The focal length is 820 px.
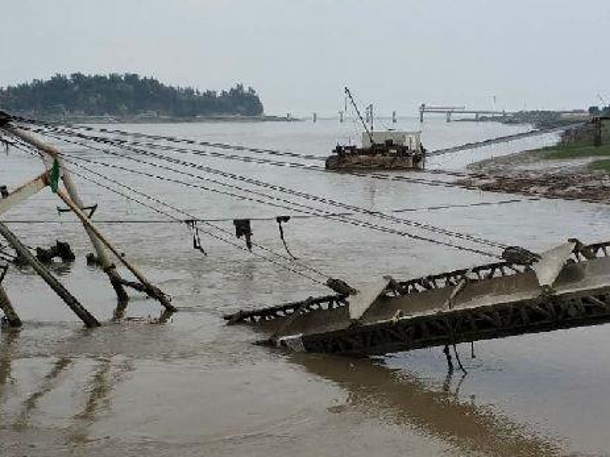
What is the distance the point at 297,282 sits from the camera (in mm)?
24833

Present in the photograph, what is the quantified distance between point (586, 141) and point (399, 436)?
63.9 meters

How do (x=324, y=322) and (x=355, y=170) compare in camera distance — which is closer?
(x=324, y=322)

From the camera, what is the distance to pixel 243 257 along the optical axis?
95.3 feet

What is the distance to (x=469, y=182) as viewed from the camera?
5568 cm

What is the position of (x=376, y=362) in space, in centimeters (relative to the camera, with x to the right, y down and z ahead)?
(137, 260, 1555)

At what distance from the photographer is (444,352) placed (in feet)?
49.3

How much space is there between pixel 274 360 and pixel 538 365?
5.16m

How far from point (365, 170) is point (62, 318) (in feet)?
155

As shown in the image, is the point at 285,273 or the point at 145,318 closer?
the point at 145,318

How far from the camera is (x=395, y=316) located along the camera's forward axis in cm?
1446

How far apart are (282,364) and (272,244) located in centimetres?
1607

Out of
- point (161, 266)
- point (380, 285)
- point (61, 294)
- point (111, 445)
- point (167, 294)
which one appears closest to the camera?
point (111, 445)

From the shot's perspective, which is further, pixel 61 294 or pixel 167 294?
pixel 167 294

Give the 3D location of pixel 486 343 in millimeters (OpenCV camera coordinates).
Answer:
(3740, 2357, 16391)

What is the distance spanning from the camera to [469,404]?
1293 centimetres

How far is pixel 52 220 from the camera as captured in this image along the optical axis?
41.2 metres

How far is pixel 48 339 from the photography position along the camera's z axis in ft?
61.1

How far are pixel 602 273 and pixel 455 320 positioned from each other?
2.59m

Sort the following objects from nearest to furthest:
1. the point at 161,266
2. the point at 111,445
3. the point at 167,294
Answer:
the point at 111,445, the point at 167,294, the point at 161,266

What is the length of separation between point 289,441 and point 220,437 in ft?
3.46

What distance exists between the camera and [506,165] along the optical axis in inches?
2542

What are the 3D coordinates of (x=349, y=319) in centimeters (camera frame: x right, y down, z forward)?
(85, 173, 1536)
